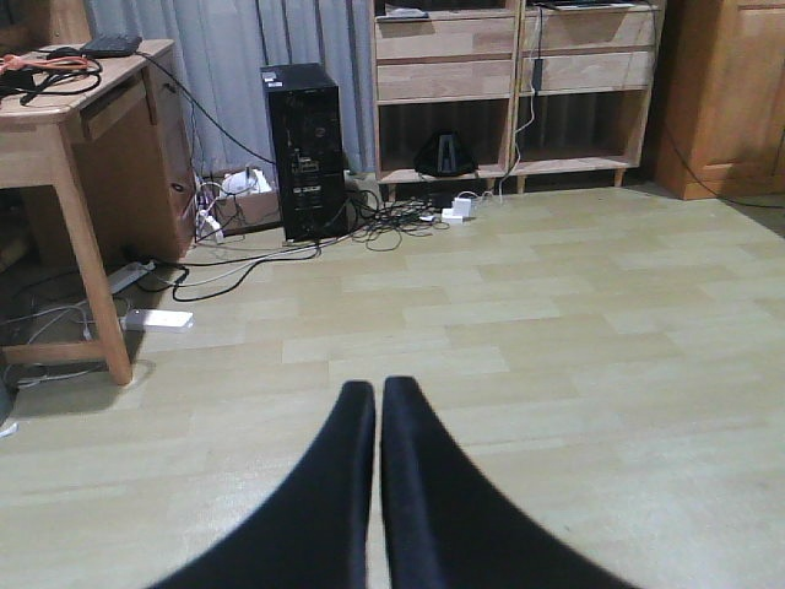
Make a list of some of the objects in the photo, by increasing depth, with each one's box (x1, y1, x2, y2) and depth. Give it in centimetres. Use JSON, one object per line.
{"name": "white power adapter", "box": [120, 309, 194, 333], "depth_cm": 178.8}
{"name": "white power strip", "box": [108, 261, 155, 294], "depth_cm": 198.3}
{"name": "wooden desk", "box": [0, 56, 193, 385], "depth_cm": 203.5}
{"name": "black computer tower", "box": [261, 64, 353, 242], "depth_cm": 212.7}
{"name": "brown wooden cabinet", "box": [651, 0, 785, 199], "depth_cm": 245.8}
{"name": "black bag", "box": [413, 131, 477, 177], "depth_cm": 260.9}
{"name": "gray curtain", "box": [86, 0, 374, 175], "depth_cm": 267.5}

